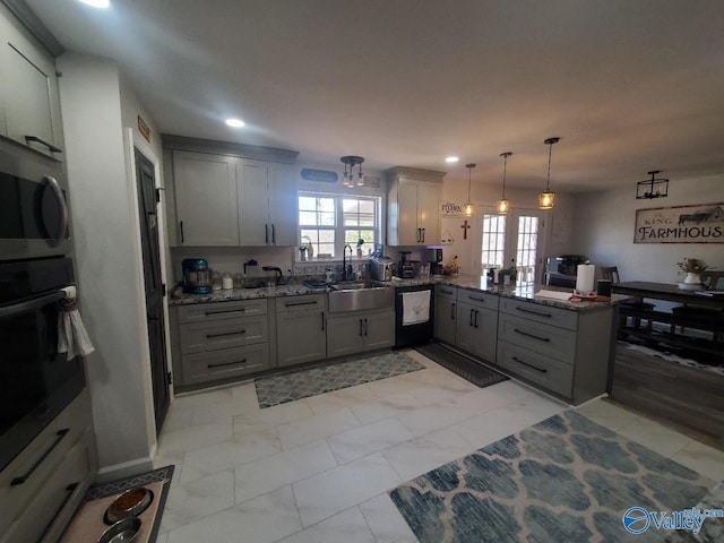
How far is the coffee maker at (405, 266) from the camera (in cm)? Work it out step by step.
Edge pixels: (405, 250), (406, 278)
Actual size ~ 38.8 cm
Apparent size = sqrt((406 - 405)**2 + (278 - 250)**2) = 28 px
Focal length ~ 290 px
Distance from the camera = focal length * actual size / apparent size = 290 * 38.8 / 28 = 401.9 cm
